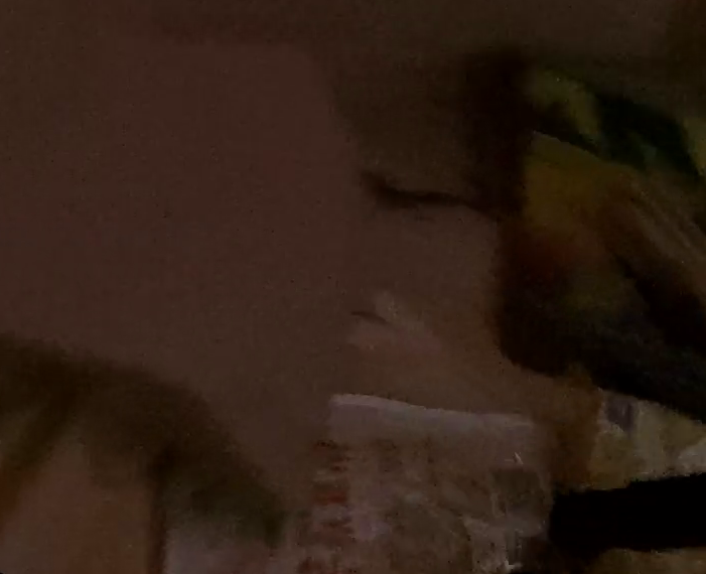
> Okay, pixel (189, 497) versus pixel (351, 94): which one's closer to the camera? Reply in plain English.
Out of pixel (189, 497) and pixel (351, 94), closest to the camera is pixel (189, 497).
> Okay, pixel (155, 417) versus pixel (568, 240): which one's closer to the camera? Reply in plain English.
Out of pixel (155, 417) and pixel (568, 240), closest to the camera is pixel (155, 417).
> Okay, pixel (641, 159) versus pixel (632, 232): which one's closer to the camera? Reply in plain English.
Out of pixel (641, 159) and pixel (632, 232), closest to the camera is pixel (632, 232).
